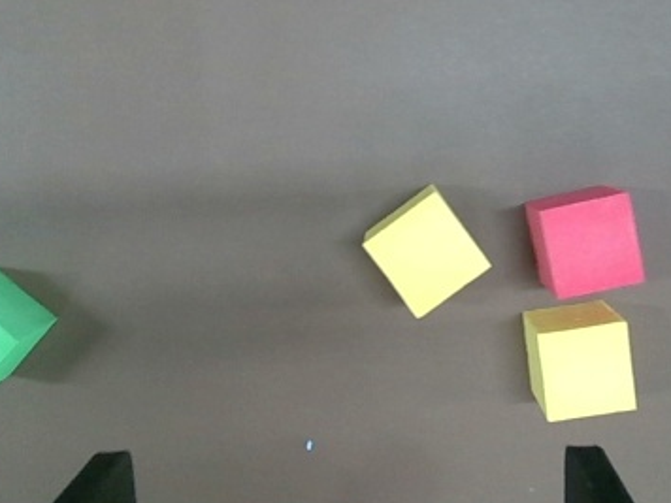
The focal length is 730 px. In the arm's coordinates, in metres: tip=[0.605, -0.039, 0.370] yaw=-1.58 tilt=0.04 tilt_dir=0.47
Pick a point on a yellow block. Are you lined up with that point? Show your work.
Yellow block: at (421, 247)
Where the gripper would land: (385, 247)
Error right in the image ≈ 0.023 m
Error up in the image ≈ -0.001 m
Image right, in the arm's axes = (cos(yaw), sin(yaw)) = (cos(-1.58), sin(-1.58)) = (-0.009, -1.000)
Image up, in the arm's axes = (-sin(yaw), cos(yaw)) = (1.000, -0.009)
Move = error right · image right + error up · image up = 0.023 · (-0.009, -1.000) + (-0.001) · (1.000, -0.009) = (-0.001, -0.023) m
Goal = tip + move = (0.605, -0.039) + (-0.001, -0.023) = (0.604, -0.062) m
Distance to move = √((-0.001)² + (-0.023)²) = 0.023 m
Lined up (within 0.02 m)? 0.023 ≥ 0.02, so no
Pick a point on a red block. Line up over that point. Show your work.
Red block: at (585, 230)
Where the gripper would land: (385, 247)
Error right in the image ≈ 0.130 m
Error up in the image ≈ 0.008 m
Image right, in the arm's axes = (cos(yaw), sin(yaw)) = (cos(-1.58), sin(-1.58)) = (-0.009, -1.000)
Image up, in the arm's axes = (-sin(yaw), cos(yaw)) = (1.000, -0.009)
Move = error right · image right + error up · image up = 0.130 · (-0.009, -1.000) + 0.008 · (1.000, -0.009) = (0.007, -0.130) m
Goal = tip + move = (0.605, -0.039) + (0.007, -0.130) = (0.612, -0.169) m
Distance to move = √(0.007² + (-0.130)²) = 0.130 m
Lined up before the move (within 0.02 m)? 0.130 ≥ 0.02, so no
